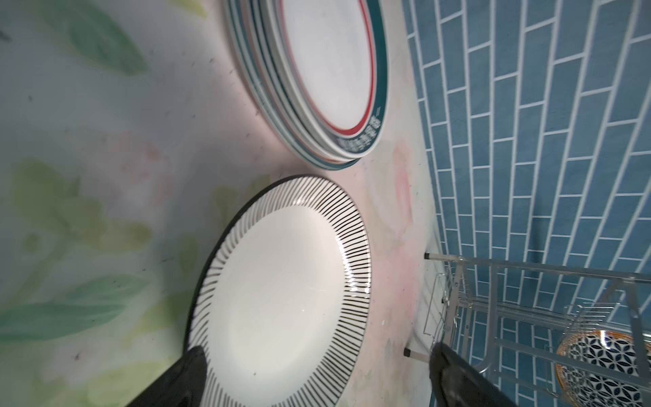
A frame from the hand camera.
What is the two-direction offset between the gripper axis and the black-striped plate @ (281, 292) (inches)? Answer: left by 1.3 in, then down by 2.4 in
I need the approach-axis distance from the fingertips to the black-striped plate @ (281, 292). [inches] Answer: roughly 3.7 in
